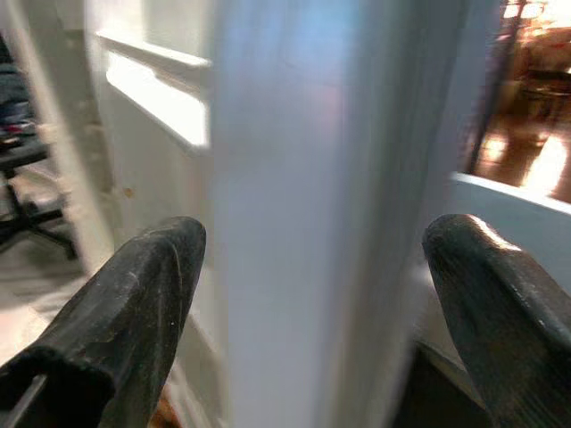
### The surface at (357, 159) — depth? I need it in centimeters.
16.2 centimeters

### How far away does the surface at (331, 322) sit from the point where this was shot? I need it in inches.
8.3 inches

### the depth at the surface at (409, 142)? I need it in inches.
5.9 inches

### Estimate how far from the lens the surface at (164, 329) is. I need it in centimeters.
7.3 centimeters

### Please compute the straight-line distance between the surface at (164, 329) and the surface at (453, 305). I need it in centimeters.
6.5 centimeters

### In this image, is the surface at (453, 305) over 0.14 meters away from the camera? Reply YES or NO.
NO

